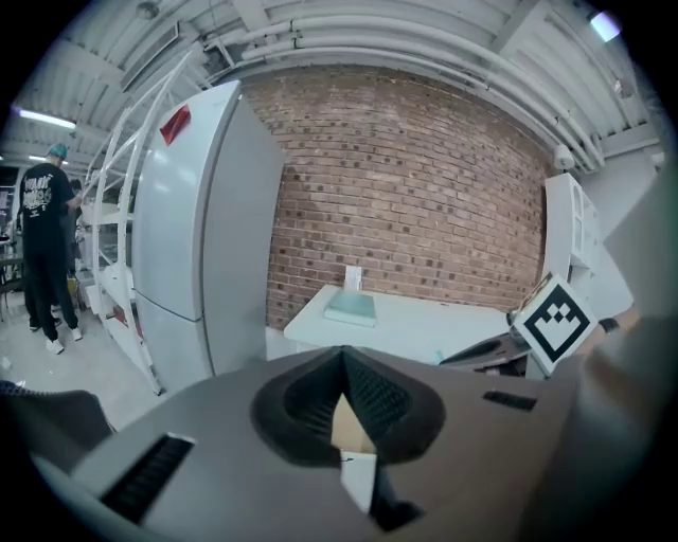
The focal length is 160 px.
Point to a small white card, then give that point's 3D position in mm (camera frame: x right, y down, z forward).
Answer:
(353, 278), at (74, 43, 886)

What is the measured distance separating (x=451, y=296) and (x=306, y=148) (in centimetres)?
134.5

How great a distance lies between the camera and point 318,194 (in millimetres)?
899

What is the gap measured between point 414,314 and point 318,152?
1.063 meters

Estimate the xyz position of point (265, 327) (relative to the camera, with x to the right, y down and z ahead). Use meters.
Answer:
(-0.490, 0.371, 0.963)

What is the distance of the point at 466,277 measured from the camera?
0.898 metres

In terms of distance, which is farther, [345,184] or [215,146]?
[345,184]

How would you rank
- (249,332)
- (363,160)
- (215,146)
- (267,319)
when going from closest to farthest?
(215,146)
(249,332)
(363,160)
(267,319)

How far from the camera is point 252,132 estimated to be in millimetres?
487

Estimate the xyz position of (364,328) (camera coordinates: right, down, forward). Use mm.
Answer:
(77, 178, 474)

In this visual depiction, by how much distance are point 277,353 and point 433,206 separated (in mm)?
1449

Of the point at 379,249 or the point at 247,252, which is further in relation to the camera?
the point at 379,249

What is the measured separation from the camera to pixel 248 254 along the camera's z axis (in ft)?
2.258

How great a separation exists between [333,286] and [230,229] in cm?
60.9

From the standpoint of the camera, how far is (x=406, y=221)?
34.88 inches

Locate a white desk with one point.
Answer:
[446, 326]

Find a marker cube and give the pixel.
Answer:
(554,322)

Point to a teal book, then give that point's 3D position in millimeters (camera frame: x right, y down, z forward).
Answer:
(351, 308), at (38, 128, 536)

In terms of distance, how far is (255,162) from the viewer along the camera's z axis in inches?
22.74

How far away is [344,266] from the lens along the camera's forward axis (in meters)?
0.948

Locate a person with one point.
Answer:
(43, 249)

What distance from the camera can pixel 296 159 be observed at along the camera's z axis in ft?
2.869
